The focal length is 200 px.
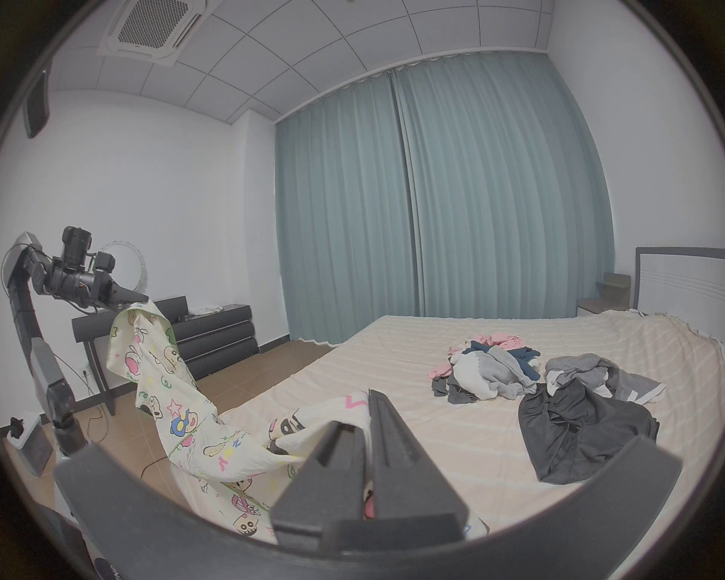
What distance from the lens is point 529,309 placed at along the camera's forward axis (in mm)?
1241

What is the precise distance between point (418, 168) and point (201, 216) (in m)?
2.236

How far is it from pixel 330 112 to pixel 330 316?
2278 millimetres

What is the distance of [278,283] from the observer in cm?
221.6

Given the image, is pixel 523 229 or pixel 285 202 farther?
pixel 285 202

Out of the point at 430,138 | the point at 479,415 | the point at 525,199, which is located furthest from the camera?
the point at 430,138

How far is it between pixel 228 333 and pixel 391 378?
1.737 metres

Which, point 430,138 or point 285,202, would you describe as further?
point 285,202

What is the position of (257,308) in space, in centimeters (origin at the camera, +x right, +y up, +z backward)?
(-114.1, -19.8, -197.7)

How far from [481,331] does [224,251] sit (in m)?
2.533

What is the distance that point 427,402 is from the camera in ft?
1.683

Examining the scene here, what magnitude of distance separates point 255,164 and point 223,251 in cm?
106.7

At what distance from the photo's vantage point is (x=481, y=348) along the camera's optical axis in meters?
0.594

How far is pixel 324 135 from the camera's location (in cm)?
175.8

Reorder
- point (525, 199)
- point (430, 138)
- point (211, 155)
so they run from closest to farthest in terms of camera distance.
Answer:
point (525, 199) → point (430, 138) → point (211, 155)

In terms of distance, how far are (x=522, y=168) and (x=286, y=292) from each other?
2.620m

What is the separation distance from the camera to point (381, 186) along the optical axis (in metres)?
1.604

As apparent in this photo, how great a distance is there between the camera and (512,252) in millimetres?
1251

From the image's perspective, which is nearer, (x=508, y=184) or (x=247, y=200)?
(x=508, y=184)

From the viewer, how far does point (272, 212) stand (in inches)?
83.10

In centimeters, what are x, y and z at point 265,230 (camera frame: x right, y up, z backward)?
(-110.7, 67.9, -204.3)

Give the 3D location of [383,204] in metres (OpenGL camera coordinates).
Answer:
(0.182, 0.755, -1.624)

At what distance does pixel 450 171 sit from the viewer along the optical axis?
1346 mm
